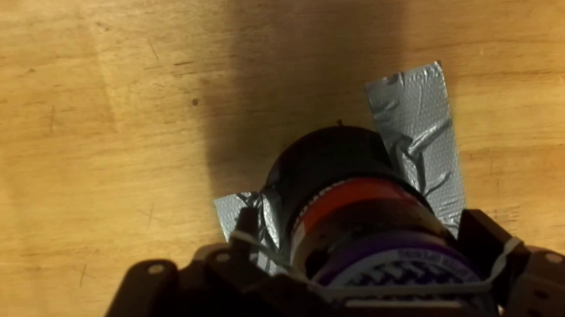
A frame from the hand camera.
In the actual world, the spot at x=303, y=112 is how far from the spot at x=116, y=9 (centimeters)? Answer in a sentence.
The spot at x=303, y=112 and the spot at x=116, y=9 are 13.2 centimeters apart.
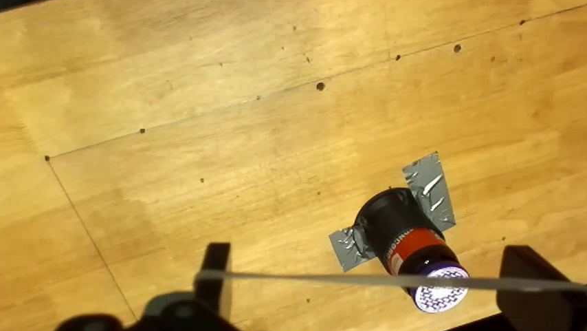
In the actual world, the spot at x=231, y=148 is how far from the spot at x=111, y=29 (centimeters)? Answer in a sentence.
The spot at x=231, y=148 and the spot at x=111, y=29 are 17.7 centimeters apart.
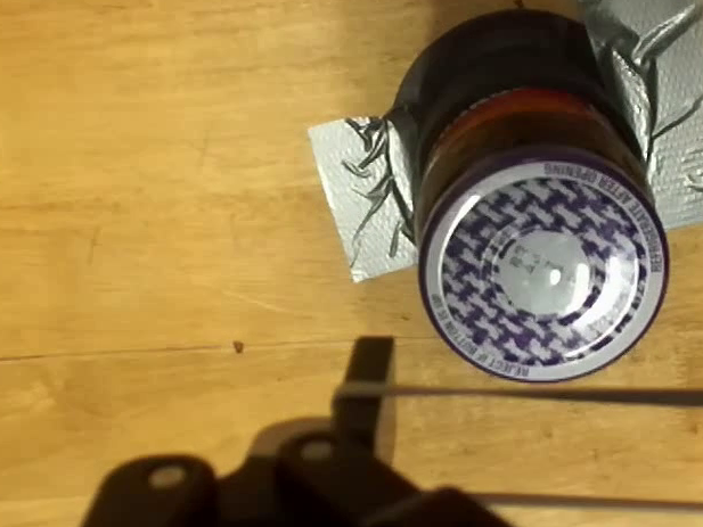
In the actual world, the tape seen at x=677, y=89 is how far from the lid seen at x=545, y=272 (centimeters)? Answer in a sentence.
The tape seen at x=677, y=89 and the lid seen at x=545, y=272 are 15.5 centimeters apart.
